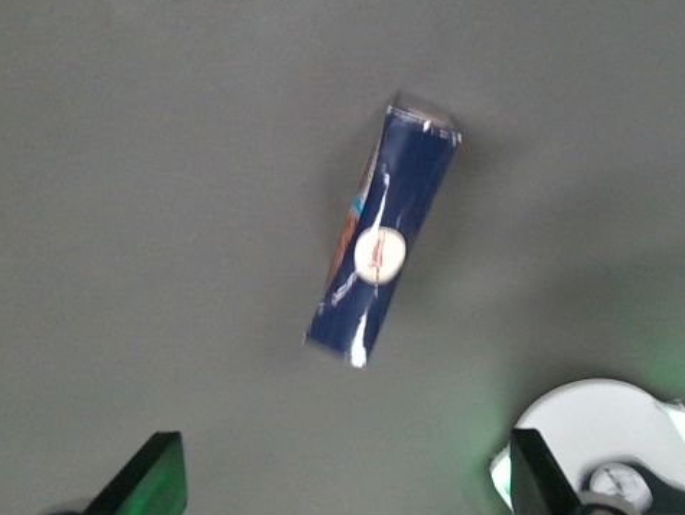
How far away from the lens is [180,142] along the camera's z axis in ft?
1.535

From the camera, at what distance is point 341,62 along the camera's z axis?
1.392ft

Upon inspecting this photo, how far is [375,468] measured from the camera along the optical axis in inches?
24.01

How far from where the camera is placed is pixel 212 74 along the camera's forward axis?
0.440 m

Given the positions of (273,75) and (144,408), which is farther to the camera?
(144,408)

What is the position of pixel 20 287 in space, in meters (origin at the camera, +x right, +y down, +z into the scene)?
(-0.299, 0.028, 0.543)

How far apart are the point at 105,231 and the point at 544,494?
47.8 cm

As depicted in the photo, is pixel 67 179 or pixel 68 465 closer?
pixel 67 179

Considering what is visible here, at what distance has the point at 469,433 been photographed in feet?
1.880

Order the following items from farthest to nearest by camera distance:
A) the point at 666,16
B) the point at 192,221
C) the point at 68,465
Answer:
the point at 68,465
the point at 192,221
the point at 666,16

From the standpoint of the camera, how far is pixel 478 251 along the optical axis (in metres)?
0.501

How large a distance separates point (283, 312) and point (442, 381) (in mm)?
173

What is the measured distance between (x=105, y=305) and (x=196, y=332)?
87 millimetres

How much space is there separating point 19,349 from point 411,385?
38.8 centimetres

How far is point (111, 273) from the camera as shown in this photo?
1.736ft

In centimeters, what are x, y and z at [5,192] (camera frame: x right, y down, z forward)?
(-29.0, -5.6, 50.2)

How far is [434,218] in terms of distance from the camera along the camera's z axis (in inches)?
19.37

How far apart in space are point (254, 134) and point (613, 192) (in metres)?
0.306

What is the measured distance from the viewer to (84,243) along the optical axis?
0.518 meters

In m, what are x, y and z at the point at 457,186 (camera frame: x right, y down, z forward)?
(0.099, -0.061, 0.474)

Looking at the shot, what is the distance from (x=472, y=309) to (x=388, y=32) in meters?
0.259

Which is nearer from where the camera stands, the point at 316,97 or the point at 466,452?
the point at 316,97

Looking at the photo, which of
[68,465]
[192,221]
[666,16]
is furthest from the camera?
[68,465]
